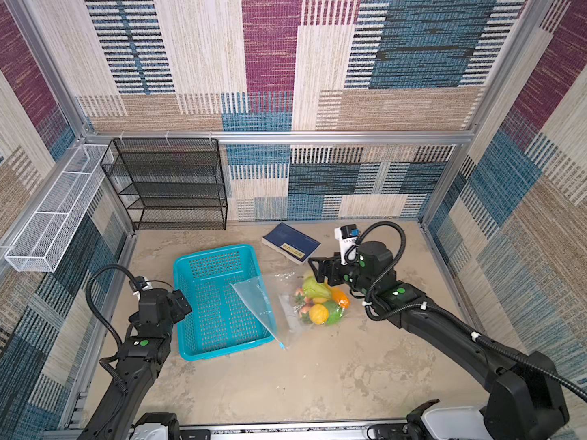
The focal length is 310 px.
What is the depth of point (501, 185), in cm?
85.7
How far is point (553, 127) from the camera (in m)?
0.698
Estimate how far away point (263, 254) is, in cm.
111.7
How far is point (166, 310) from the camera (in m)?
0.654
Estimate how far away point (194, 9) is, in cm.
71.0
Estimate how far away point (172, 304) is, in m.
0.753
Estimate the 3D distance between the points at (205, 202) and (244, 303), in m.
0.512
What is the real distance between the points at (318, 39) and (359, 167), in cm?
44.3
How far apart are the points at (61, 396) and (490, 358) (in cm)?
100.2
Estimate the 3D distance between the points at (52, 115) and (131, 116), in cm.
19.8
